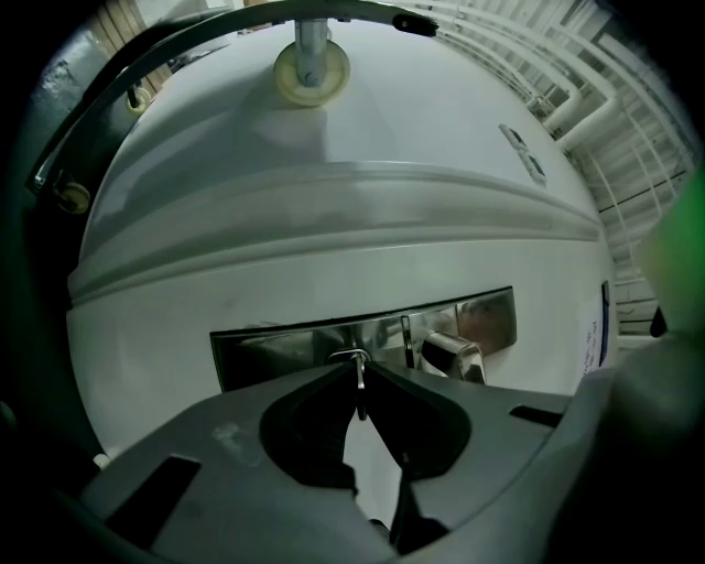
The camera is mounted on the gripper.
Q1. Depth reading at the handle at (453, 356) (cm)? Answer in a sentence.
A1. The range from the camera to the handle at (453, 356) is 9.3 cm.

Q2. Which object, point (491, 274) or the lock plate at (332, 342), has more distance to the camera? Answer in a sentence.
A2. Given point (491, 274) and the lock plate at (332, 342), the farther one from the lens is point (491, 274).

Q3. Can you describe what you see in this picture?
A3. Your gripper's dark fingers are in front of a shiny metal plate with a latch-like fitting on a large white surface, with white pipes in the background at the upper right.

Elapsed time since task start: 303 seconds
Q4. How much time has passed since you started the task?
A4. 303 seconds

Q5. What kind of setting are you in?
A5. An indoor space with white pipes

Q6. If you measured straight from the handle at (453, 356) to point (409, 209) with a ruler, what would you get (cm)? Answer in a sentence.
A6. The distance separating the handle at (453, 356) and point (409, 209) is roughly 14.5 cm.

Q7. Judging from the image, how far is point (505, 343) from the lock plate at (332, 342) (cm)? Tell me briefly.
A7. Straight-line distance, point (505, 343) to the lock plate at (332, 342): 18.6 cm.

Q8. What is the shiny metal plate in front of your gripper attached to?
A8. A large white surface

